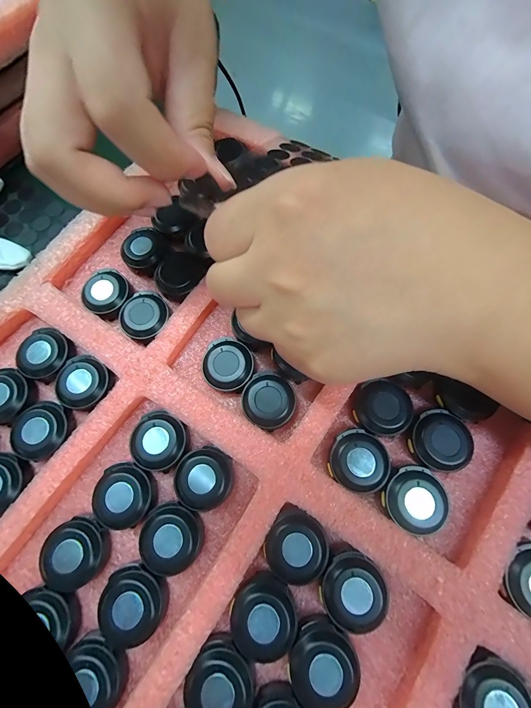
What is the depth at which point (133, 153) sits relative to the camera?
111mm

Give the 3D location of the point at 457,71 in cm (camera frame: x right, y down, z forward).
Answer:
(9.9, -14.5, 16.0)

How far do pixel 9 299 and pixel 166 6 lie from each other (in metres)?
0.169

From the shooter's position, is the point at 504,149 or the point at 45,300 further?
the point at 45,300

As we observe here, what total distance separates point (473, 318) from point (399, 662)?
0.495 feet

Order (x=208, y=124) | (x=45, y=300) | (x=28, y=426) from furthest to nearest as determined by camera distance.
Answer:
(x=45, y=300)
(x=28, y=426)
(x=208, y=124)

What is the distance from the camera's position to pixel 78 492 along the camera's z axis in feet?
0.537

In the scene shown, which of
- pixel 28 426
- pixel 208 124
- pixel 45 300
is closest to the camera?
pixel 208 124

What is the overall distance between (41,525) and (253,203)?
184mm

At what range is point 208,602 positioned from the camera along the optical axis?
13.8 centimetres

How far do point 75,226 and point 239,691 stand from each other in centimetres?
26.2

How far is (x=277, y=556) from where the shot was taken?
14.4 centimetres

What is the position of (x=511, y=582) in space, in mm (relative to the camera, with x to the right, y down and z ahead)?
(109, 101, 137)

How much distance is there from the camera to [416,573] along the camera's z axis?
139 millimetres

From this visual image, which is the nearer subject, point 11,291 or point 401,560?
point 401,560

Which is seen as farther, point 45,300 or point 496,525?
point 45,300

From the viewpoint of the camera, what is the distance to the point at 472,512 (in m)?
0.154

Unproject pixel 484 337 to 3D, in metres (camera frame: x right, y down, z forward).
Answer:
(0.074, -0.006, 0.105)

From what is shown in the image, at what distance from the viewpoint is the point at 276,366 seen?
18.2 centimetres

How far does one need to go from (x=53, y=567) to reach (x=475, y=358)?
0.659 feet

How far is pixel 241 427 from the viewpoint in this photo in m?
0.163

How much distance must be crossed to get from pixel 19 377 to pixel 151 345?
0.076 metres

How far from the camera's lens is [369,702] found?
133 millimetres
